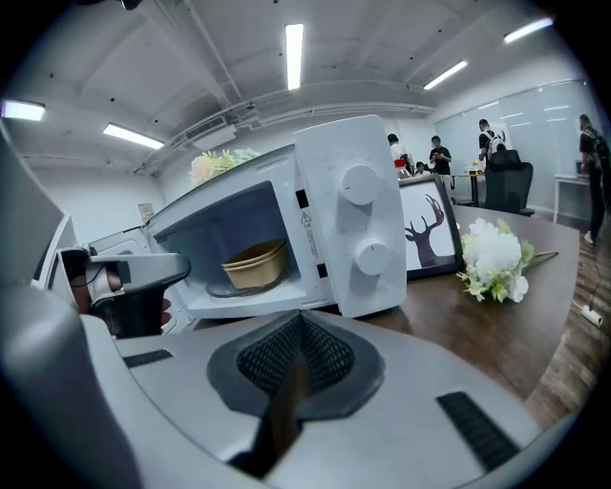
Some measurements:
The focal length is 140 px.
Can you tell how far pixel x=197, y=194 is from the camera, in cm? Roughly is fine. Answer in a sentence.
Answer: Pixel x=197, y=194 is at a depth of 18 centimeters.
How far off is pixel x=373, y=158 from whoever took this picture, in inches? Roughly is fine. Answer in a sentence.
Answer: In this image, the depth of pixel x=373, y=158 is roughly 5 inches.
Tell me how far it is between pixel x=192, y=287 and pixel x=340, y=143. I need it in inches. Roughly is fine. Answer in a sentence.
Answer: The segment joining pixel x=192, y=287 and pixel x=340, y=143 has a length of 16 inches.
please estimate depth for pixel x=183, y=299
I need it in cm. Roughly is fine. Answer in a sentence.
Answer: Pixel x=183, y=299 appears at a camera distance of 25 centimeters.
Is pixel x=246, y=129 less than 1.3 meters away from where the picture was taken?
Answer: no
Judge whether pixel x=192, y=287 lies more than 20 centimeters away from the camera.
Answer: yes
